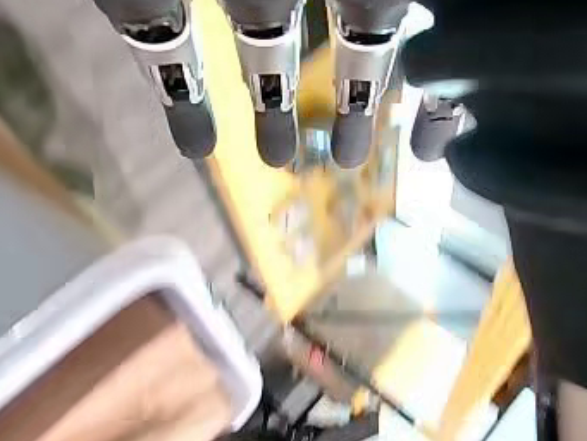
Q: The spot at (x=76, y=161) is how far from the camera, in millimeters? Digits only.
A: 870
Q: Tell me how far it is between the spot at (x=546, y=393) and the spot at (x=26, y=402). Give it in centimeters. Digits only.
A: 38.3
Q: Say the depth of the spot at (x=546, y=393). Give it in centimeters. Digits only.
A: 6.7
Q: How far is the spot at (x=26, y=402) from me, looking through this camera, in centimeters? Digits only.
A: 36.5
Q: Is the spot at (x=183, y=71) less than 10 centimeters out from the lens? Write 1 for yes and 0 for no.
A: 0
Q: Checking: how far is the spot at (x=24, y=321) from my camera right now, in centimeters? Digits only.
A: 34.5
